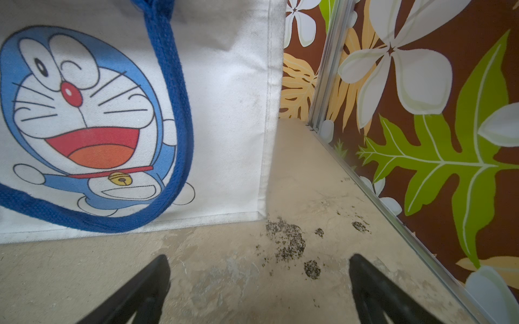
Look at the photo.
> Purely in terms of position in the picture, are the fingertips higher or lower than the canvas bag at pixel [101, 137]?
lower
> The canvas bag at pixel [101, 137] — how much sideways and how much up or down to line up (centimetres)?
left 13.1 centimetres, then up 3.7 centimetres
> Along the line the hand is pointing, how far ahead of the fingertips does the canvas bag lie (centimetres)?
7.9 centimetres
